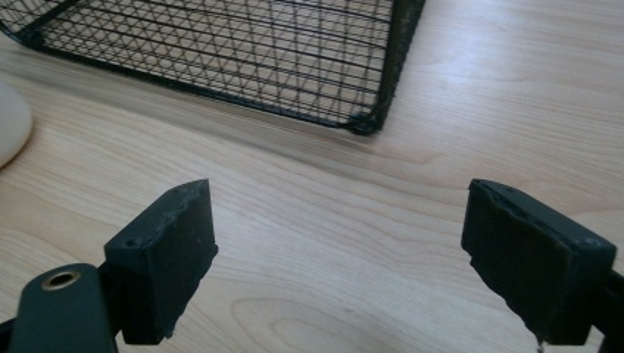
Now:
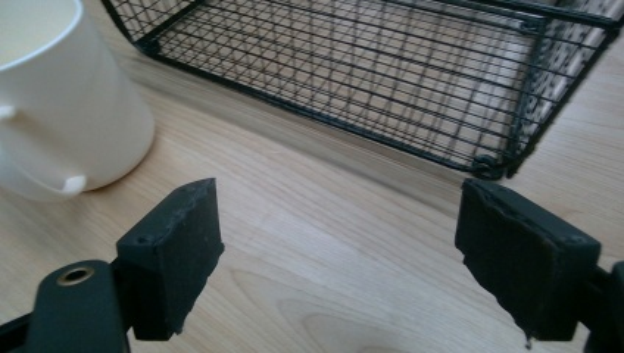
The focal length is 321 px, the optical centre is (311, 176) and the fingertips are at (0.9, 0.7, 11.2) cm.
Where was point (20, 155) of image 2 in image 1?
out of view
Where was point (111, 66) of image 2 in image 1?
out of view
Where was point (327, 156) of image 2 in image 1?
[212, 129]
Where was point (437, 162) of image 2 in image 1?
[320, 124]
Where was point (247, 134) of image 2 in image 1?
[134, 116]
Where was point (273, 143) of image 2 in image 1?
[159, 122]
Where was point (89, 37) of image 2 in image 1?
out of view
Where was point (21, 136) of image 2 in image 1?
out of view
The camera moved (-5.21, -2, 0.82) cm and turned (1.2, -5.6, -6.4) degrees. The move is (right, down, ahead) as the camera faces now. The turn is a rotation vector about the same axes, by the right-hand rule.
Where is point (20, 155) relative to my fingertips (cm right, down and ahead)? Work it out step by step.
In image 1: out of view, so can't triangulate
Depth by eye ≈ 15.7 cm
Right of the camera ≈ -14.4 cm
Down from the camera ≈ -1.0 cm
From the fingertips = (right, down, depth) − fingertips = (-14.4, -1.0, 15.7) − (0.9, 0.7, 11.2) = (-15.3, -1.7, 4.5) cm
Between the fingers? no
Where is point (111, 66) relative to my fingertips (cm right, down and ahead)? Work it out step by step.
In image 1: out of view, so can't triangulate
Depth by eye ≈ 17.8 cm
Right of the camera = (x − centre x) × depth / focal length = (111 − 311) × 17.8 / 321 = -11.1 cm
Down from the camera = (y − centre y) × depth / focal length = (66 − 176) × 17.8 / 321 = -6.1 cm
From the fingertips = (right, down, depth) − fingertips = (-11.1, -6.1, 17.8) − (0.9, 0.7, 11.2) = (-12.0, -6.8, 6.6) cm
Between the fingers? no
